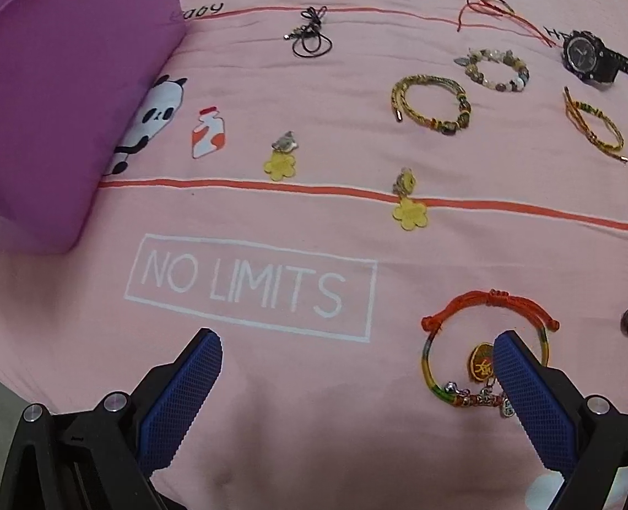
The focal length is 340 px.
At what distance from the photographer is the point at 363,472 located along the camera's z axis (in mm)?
141

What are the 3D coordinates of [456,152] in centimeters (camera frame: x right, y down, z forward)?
(9.2, -6.7, 19.8)

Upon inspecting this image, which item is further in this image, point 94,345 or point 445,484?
point 94,345

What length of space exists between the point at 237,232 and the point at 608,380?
238mm

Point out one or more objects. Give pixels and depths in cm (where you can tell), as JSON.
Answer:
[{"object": "purple bin", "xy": [44, 88]}, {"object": "pink bedspread", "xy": [259, 101], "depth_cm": 24.2}, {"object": "bead bracelet", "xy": [496, 68]}]

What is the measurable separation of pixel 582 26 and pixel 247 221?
0.48 m

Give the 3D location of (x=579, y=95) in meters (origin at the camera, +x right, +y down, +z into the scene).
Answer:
(0.239, -0.146, 0.211)

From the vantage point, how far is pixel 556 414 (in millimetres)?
60

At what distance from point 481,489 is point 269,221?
7.52 inches

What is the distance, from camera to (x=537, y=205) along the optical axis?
0.17 m

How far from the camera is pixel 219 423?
161 millimetres

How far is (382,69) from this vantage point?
0.24 m

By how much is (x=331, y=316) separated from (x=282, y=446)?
0.242 feet

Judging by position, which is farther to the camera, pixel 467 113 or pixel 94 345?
pixel 467 113

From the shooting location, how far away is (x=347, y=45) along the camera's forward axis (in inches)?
10.29

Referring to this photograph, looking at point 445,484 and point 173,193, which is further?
point 173,193

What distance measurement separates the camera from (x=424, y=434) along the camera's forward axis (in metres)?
0.14

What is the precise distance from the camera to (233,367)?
0.556 ft
